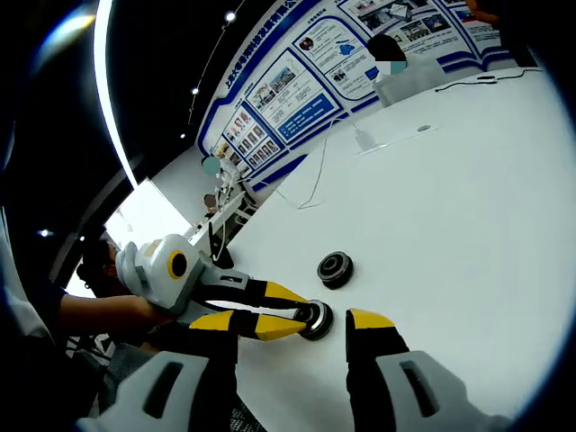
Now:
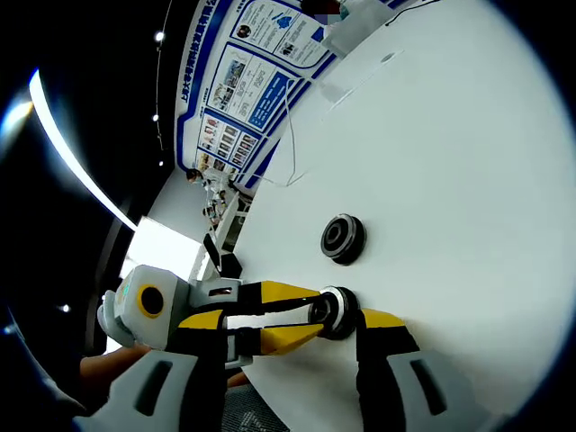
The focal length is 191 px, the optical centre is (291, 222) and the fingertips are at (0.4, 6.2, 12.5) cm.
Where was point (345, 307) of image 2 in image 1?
[323, 318]
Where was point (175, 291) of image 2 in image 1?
[195, 265]
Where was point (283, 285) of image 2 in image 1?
[283, 288]
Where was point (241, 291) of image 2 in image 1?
[249, 283]
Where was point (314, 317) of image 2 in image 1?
[299, 317]
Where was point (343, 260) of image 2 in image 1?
[330, 285]
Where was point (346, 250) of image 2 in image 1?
[336, 279]
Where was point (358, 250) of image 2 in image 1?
[344, 281]
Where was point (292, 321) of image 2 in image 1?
[282, 315]
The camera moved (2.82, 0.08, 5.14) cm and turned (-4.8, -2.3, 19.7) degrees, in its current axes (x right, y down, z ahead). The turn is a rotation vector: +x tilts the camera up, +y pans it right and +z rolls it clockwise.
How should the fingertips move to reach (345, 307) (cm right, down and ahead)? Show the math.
Same point in image 1: (323, 318)
Lens distortion: too large to triangulate
Depth: about 11.9 cm
Right of the camera: about 3.7 cm
Down from the camera: about 5.9 cm
From the fingertips = (right, down, depth) - fingertips = (3.7, 5.9, 11.9) - (0.4, 6.2, 12.5) = (3.3, -0.3, -0.6) cm
Would closing now pinch that exact spot? maybe
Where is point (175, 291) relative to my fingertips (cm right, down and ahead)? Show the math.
Same point in image 1: (195, 265)
Lens distortion: too large to triangulate
Depth: about 13.3 cm
Right of the camera: about -9.8 cm
Down from the camera: about 5.8 cm
From the fingertips = (right, down, depth) - fingertips = (-9.8, 5.8, 13.3) - (0.4, 6.2, 12.5) = (-10.2, -0.4, 0.8) cm
Would closing now pinch that exact spot? no
